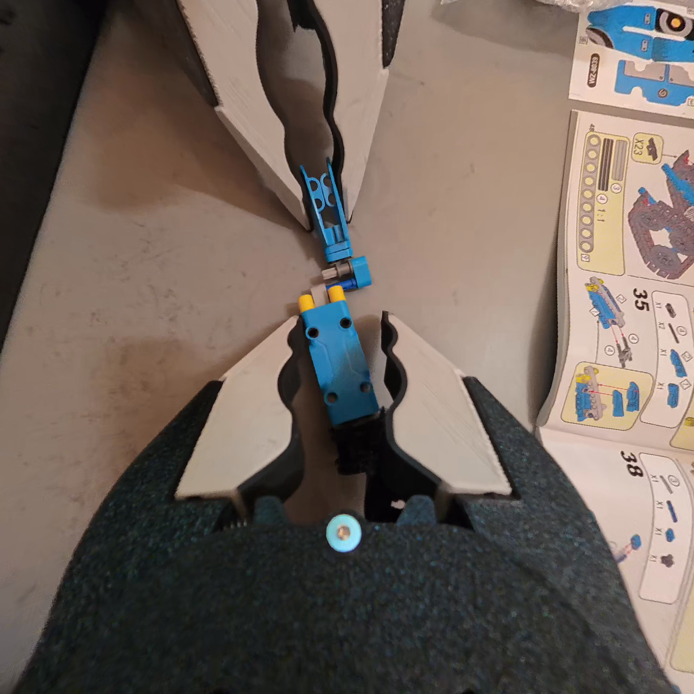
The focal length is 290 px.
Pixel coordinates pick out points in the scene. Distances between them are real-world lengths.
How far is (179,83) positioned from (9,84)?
0.268 ft

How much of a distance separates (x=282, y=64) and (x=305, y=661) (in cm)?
25.3

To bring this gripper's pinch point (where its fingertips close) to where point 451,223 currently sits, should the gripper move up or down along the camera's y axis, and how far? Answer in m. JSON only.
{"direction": "up", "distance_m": 0.056}

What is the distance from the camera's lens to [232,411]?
81 mm

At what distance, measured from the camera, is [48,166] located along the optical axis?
16.4 centimetres

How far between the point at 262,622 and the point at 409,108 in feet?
0.749

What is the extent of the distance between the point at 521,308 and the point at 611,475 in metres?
0.094

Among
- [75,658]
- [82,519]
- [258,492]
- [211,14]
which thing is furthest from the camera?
[82,519]

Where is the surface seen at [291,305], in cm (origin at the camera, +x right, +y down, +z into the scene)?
(-3.1, -2.3, 16.3)

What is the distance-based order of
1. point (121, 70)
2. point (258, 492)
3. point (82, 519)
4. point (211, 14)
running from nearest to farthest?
point (258, 492) < point (211, 14) < point (82, 519) < point (121, 70)

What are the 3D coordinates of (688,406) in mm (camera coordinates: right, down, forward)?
(168, 29, 144)

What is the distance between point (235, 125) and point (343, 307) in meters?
0.085

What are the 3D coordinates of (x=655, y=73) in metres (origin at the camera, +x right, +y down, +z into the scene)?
(0.184, -0.162, 0.173)

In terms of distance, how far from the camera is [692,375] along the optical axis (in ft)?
0.470

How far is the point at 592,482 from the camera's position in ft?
0.469

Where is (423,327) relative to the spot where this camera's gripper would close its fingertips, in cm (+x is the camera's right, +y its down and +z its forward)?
(4.3, 0.4, 1.0)

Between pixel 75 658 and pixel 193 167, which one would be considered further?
pixel 193 167

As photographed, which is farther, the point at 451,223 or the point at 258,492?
the point at 451,223

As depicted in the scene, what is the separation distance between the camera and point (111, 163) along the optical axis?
0.169 metres

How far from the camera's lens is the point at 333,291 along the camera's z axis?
14.5 cm

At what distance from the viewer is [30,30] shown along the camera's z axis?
0.155m

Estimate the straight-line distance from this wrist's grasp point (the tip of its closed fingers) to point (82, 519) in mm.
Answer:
173

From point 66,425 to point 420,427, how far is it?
18.9 cm

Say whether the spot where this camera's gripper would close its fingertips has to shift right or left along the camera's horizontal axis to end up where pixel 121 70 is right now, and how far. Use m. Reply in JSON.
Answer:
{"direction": "left", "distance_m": 0.133}

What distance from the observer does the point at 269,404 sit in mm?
83

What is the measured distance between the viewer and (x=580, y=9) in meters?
0.155

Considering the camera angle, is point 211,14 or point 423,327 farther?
point 423,327
